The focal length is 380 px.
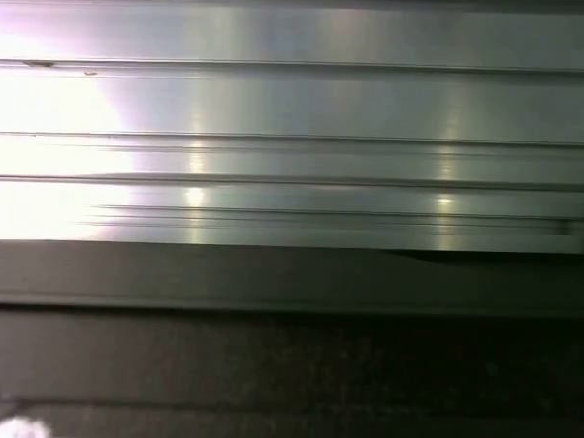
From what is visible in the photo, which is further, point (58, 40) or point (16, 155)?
point (16, 155)

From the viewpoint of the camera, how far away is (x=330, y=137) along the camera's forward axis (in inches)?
8.78

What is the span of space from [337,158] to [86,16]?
159 mm

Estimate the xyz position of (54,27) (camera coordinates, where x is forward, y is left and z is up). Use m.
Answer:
(0.210, 0.130, 0.105)

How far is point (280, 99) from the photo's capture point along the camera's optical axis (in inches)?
8.58

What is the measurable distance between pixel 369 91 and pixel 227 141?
3.39 inches

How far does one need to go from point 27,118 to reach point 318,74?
0.562 feet

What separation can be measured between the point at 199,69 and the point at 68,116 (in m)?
0.082

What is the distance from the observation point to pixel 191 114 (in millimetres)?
220

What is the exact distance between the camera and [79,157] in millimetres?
234

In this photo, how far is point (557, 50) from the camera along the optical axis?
0.683 ft

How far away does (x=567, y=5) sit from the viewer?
0.205m

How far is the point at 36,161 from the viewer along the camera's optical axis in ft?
0.772

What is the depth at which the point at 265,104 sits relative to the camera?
0.218m

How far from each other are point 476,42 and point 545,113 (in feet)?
0.192

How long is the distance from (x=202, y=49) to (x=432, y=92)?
130 mm

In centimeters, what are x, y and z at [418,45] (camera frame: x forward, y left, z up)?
(20.9, -6.9, 9.5)

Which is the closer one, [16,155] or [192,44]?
[192,44]

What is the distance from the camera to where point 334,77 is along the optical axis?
214 millimetres

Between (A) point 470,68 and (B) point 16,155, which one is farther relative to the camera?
(B) point 16,155

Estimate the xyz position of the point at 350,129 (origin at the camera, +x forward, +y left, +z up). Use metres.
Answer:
(0.222, -0.034, 0.052)
